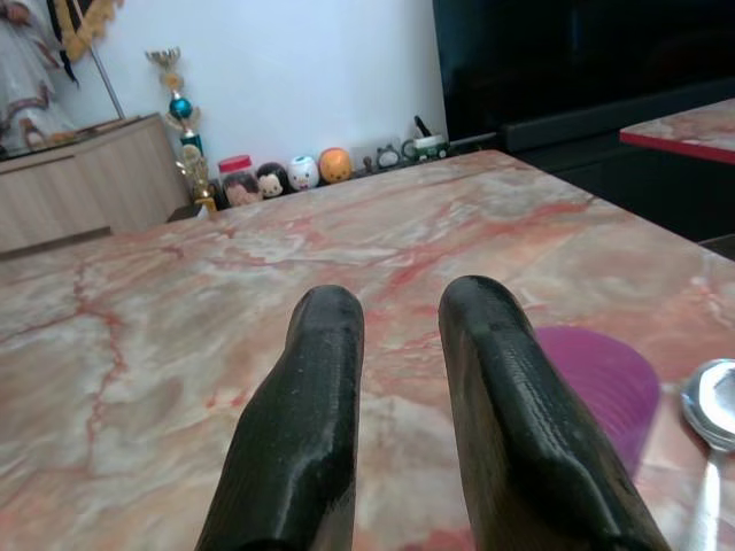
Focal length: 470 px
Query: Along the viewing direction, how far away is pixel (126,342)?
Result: Maybe 48.5 cm.
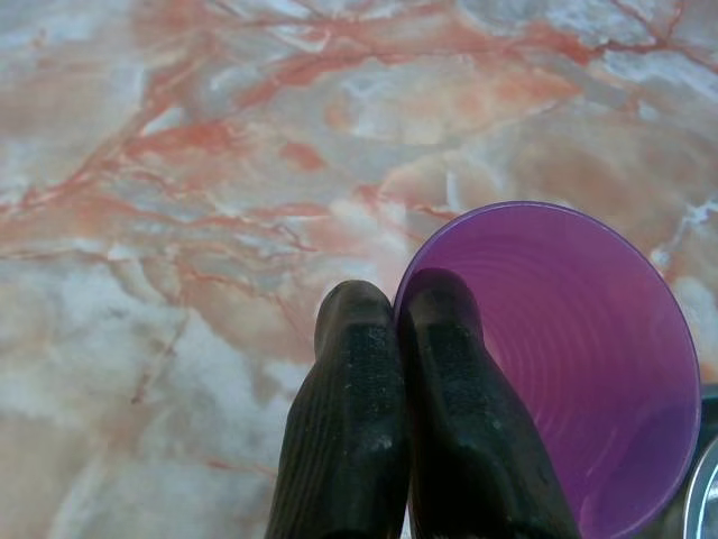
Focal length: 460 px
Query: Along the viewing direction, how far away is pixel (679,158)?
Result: Maybe 31.8 cm.
